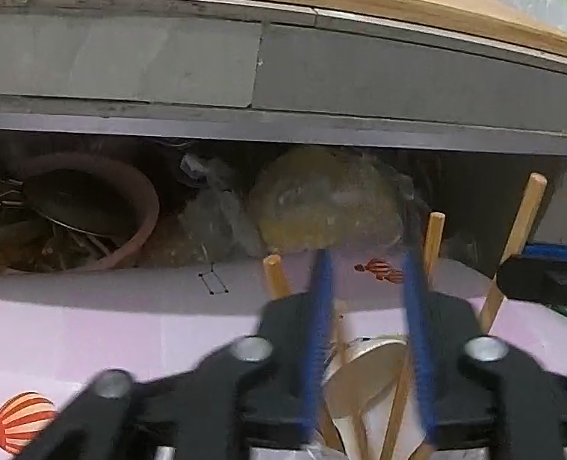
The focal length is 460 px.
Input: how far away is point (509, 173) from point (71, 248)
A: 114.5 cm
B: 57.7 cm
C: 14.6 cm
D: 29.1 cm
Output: B: 57.7 cm
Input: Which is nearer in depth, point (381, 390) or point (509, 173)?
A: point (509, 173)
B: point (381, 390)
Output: B: point (381, 390)
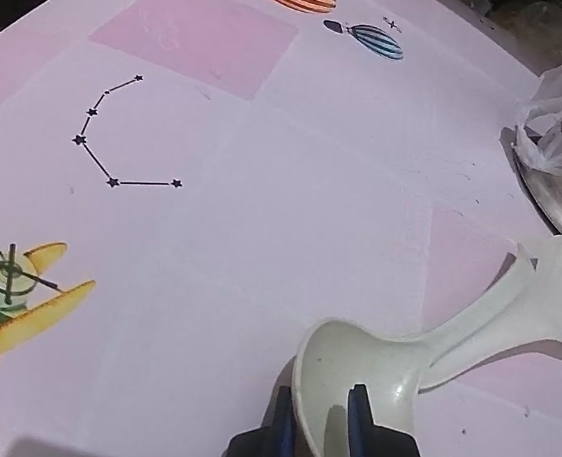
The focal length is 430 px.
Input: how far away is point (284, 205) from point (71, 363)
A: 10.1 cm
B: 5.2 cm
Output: A: 10.1 cm
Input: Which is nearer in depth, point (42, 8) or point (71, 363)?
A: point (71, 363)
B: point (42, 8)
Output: A: point (71, 363)
